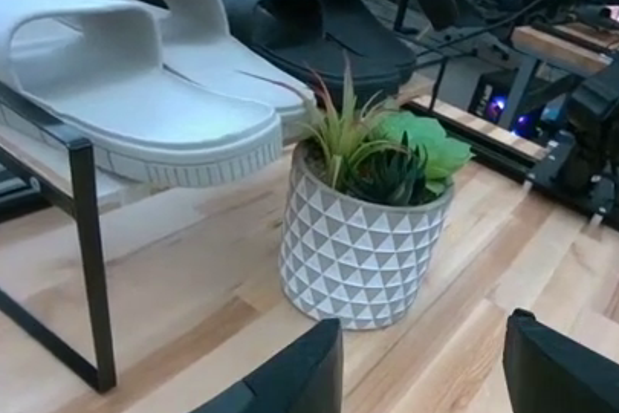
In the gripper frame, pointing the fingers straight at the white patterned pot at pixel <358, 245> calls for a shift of 2.3 cm to the left and 6.6 cm down.
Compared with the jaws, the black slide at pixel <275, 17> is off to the left.
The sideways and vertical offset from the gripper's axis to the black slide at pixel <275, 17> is 9.6 cm to the left and 9.9 cm up.
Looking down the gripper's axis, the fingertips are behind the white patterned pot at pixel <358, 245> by 25.1 cm.
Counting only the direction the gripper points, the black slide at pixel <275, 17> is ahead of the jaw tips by 36.9 cm.
